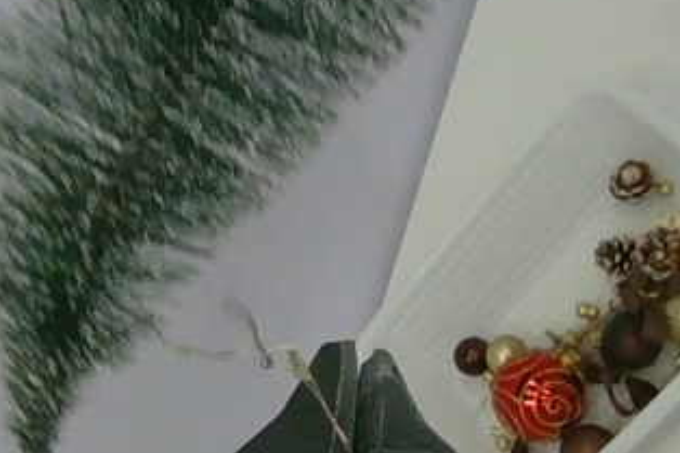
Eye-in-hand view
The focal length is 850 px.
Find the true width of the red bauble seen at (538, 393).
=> Approximately 6.6 cm
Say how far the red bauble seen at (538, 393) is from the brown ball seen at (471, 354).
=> Approximately 11.9 cm
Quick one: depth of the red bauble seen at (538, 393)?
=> Approximately 66.9 cm
